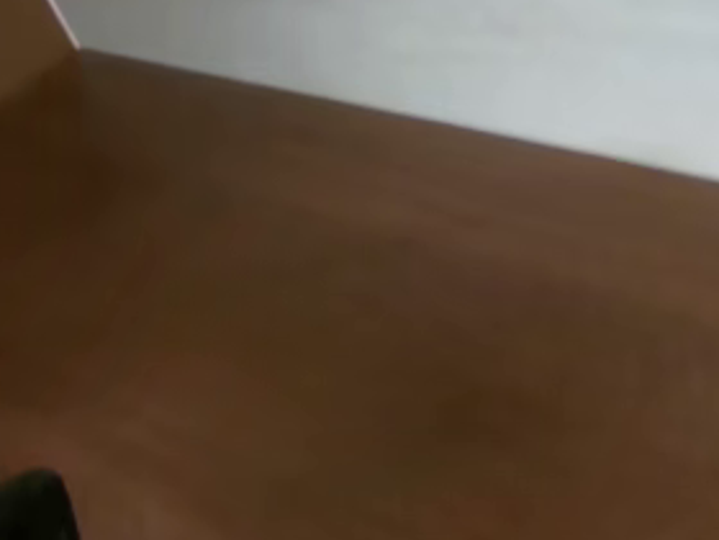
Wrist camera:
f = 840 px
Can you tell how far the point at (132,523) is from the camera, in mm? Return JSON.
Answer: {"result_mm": 593}
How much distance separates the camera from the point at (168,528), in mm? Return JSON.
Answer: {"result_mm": 581}
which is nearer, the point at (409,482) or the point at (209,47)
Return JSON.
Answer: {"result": "point at (409,482)"}
